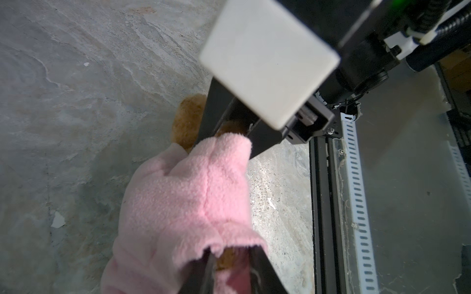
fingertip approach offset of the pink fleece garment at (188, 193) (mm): 11
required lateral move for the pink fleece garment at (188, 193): left
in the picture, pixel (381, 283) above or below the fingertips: below
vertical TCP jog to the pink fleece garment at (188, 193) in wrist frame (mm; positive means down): -27
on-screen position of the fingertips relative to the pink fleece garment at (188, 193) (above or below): below
